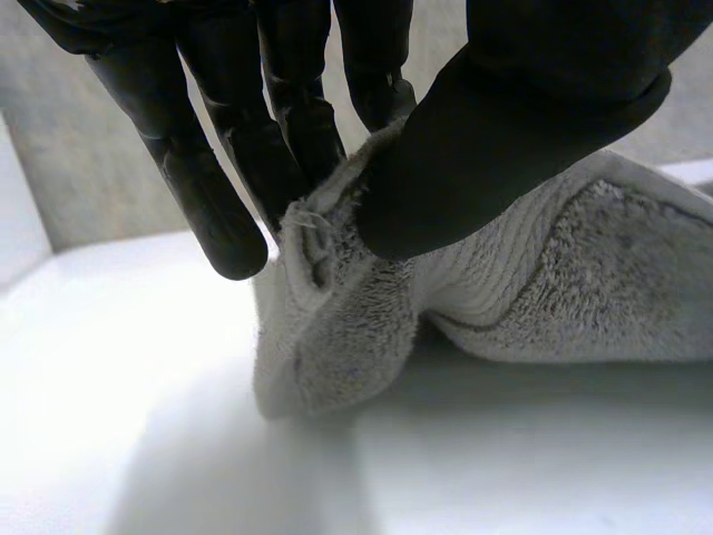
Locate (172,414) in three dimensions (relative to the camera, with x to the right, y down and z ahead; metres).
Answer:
(-0.106, 0.082, 0.249)

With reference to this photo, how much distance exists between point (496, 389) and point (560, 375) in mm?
35

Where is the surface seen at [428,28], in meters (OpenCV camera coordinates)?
(0.102, -0.349, 0.623)

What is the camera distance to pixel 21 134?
56.2cm

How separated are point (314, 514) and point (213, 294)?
26.4cm

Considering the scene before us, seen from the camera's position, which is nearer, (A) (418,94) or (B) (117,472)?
(B) (117,472)

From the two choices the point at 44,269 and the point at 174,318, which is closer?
the point at 174,318

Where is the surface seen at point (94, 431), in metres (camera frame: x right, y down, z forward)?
(-0.146, 0.089, 0.240)

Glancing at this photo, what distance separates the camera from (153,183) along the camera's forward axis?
2.025 feet

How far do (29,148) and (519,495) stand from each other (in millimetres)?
681

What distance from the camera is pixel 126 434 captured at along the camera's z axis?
0.237 m

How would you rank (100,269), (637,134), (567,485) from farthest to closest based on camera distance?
1. (637,134)
2. (100,269)
3. (567,485)

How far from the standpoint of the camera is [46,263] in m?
0.567

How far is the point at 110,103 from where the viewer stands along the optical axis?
57.2 centimetres

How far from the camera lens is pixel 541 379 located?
0.790 feet

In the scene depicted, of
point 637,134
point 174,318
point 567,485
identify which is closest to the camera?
point 567,485

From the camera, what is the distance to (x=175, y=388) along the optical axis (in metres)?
0.272

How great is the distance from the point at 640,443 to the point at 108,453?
262 millimetres

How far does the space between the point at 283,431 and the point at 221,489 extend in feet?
0.136

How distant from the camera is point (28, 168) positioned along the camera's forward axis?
0.576 metres

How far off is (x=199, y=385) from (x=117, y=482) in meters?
0.075

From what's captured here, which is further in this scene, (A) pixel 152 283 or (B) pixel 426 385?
(A) pixel 152 283

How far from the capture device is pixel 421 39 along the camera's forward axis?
627 millimetres
